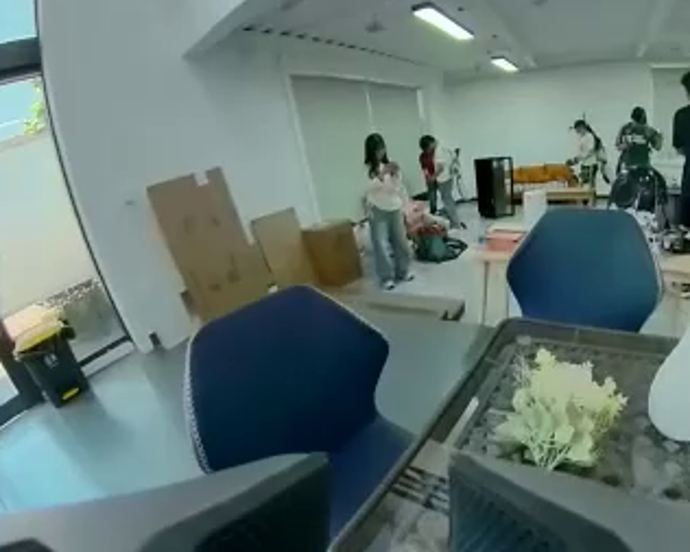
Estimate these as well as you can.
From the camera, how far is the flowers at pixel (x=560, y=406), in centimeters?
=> It's roughly 32.3 centimeters from the lens.
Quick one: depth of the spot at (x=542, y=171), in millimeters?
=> I'd say 5160 millimeters.
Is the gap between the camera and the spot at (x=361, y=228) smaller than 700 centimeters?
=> Yes.
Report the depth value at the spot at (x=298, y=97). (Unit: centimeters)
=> Depth: 371.4 centimeters.
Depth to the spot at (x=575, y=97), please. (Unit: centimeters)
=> About 445.9 centimeters from the camera.
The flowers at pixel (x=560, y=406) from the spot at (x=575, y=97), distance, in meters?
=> Straight line: 6.360 meters.
